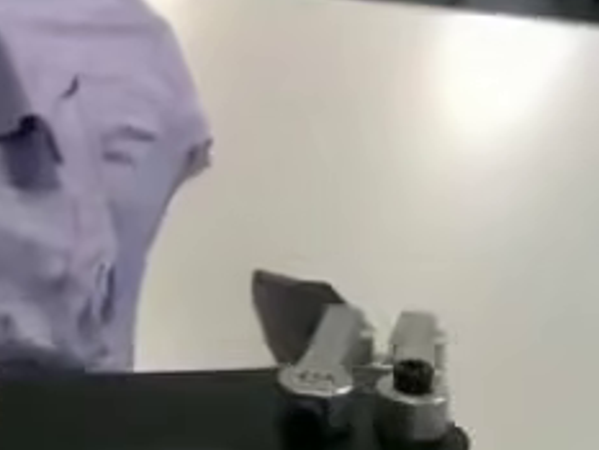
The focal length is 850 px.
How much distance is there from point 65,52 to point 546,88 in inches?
9.23

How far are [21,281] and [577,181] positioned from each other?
0.753ft

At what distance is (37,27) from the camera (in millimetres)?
395

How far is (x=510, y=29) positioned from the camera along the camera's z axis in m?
0.502

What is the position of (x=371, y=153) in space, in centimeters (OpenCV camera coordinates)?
(2.8, -3.0, 36.1)

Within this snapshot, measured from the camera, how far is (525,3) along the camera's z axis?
9.632ft

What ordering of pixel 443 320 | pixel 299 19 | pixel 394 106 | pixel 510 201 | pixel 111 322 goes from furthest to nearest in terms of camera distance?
pixel 299 19 > pixel 394 106 > pixel 510 201 > pixel 443 320 > pixel 111 322

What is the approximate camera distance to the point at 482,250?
319mm

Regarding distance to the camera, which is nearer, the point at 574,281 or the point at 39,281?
the point at 39,281

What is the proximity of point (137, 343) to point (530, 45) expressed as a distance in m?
0.320

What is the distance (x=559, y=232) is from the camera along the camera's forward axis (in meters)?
0.338

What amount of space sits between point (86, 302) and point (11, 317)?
0.023 meters

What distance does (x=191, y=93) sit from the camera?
0.370m

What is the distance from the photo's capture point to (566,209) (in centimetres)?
35.3

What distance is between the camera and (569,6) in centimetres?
297.5

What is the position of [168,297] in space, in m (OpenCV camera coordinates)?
(-0.041, 0.022, 0.266)

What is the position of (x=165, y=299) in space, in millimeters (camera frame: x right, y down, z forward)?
(-42, 23, 264)

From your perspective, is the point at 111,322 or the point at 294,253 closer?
the point at 111,322

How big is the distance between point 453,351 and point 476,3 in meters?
2.748

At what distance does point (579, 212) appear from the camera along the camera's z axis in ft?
1.158

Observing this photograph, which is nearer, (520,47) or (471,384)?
(471,384)

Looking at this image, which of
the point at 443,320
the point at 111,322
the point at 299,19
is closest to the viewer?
the point at 111,322

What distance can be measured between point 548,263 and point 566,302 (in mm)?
20
